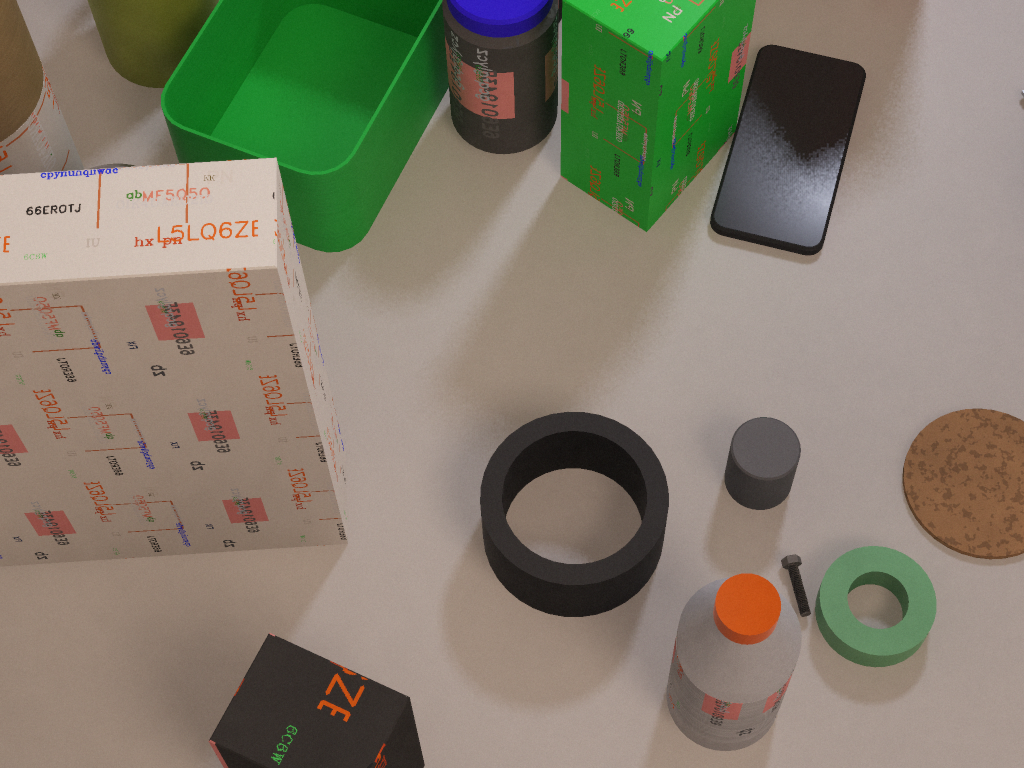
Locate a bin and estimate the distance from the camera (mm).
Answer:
(313,101), 1138 mm

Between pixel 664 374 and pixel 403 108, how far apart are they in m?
0.218

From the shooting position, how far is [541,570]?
94.7 cm

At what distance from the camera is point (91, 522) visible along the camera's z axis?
95.9 centimetres

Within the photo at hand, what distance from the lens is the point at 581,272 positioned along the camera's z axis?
1083 millimetres

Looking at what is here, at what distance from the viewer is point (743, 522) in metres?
1.009

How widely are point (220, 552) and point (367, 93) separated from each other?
31.1 centimetres

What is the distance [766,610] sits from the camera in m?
0.840

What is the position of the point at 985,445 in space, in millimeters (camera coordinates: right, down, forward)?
(263, 34, 1023)

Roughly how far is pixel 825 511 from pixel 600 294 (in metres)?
0.183

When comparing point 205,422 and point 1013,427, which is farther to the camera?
point 1013,427

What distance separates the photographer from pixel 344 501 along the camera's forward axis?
1.002m

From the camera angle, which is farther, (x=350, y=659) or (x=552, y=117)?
(x=552, y=117)

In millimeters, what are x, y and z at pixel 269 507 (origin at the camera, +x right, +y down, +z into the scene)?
(-126, 64, 956)

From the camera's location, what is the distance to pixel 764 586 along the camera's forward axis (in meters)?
0.845

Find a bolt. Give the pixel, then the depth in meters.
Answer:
(797, 582), 0.985 meters

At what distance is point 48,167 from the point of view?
3.248 feet

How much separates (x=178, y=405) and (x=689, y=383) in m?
0.325

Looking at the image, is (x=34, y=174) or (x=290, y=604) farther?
(x=290, y=604)
